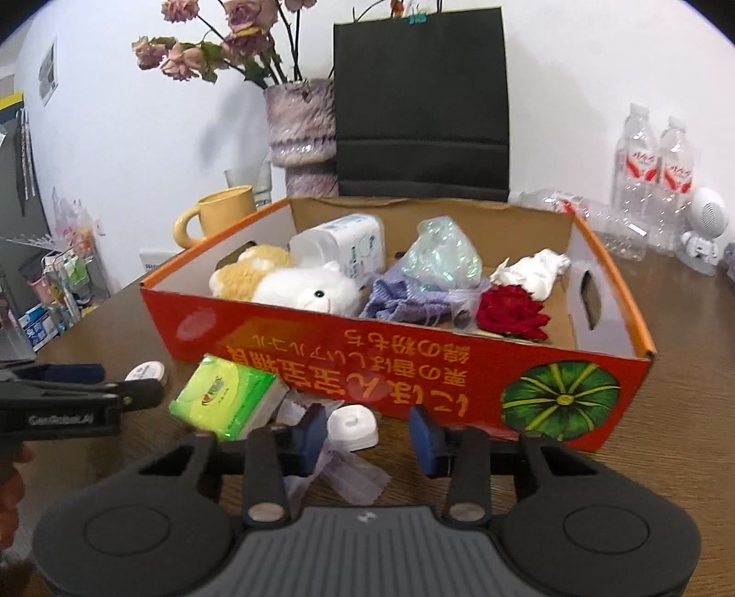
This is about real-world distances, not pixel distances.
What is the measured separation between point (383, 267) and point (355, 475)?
8.65 inches

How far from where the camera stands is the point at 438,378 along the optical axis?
0.16 metres

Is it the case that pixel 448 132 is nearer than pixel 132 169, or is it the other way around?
pixel 448 132

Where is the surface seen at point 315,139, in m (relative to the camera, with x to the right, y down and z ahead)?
(-0.084, -0.305, 0.479)

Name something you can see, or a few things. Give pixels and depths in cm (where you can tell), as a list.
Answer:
- white round tin (147,371)
- plush toy (299,285): 23.7 cm
- clear wrapper (354,473)
- green tissue pack (225,395): 18.6 cm

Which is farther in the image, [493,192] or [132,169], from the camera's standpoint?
[132,169]

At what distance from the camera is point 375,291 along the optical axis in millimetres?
227

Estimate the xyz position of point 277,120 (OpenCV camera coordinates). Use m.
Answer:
(-0.147, -0.340, 0.461)

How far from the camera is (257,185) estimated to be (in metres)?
0.53

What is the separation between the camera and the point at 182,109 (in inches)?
25.87

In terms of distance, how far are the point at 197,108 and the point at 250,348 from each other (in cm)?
80.2

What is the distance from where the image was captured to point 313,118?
459mm

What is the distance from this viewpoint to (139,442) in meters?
0.18

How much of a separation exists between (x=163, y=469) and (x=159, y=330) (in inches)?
8.30

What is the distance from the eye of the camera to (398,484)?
15.9 cm

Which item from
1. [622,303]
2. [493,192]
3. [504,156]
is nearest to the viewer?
[622,303]

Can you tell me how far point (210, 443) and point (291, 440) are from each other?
0.076 ft

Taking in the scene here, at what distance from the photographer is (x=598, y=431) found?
0.14 metres
